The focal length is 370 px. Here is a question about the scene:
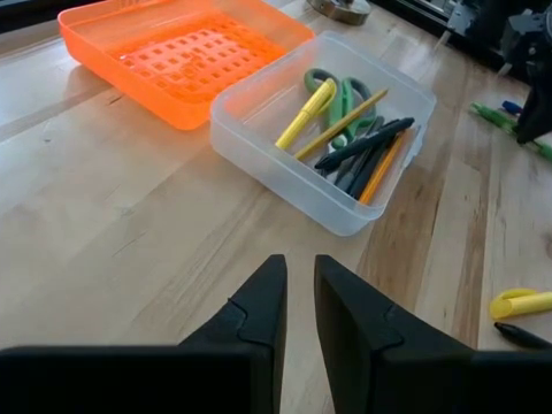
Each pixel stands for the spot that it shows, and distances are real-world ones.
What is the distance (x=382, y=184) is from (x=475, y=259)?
0.093 meters

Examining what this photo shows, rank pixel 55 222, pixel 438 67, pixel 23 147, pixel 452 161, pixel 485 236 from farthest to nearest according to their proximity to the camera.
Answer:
1. pixel 438 67
2. pixel 452 161
3. pixel 485 236
4. pixel 23 147
5. pixel 55 222

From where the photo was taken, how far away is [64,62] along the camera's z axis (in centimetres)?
28.5

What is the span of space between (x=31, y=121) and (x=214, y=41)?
7.74 inches

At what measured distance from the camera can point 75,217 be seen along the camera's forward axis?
202 mm

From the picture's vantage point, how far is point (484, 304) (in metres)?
0.258

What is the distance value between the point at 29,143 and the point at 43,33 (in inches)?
5.26

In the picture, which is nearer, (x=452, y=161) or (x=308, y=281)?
(x=308, y=281)

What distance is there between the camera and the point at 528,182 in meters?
0.395

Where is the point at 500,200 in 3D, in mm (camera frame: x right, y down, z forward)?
(213, -6, 354)

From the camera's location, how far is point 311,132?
309 millimetres

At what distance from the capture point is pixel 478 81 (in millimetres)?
555

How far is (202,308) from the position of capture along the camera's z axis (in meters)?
0.192

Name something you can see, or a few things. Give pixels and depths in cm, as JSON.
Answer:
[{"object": "yellow marker", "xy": [305, 115], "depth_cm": 30.6}, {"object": "orange tray", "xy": [177, 52], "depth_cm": 33.4}]

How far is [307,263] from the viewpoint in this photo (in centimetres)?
23.3

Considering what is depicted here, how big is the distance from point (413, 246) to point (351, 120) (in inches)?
4.85

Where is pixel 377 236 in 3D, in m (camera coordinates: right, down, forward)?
(0.073, 0.021, 0.269)

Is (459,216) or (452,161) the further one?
(452,161)
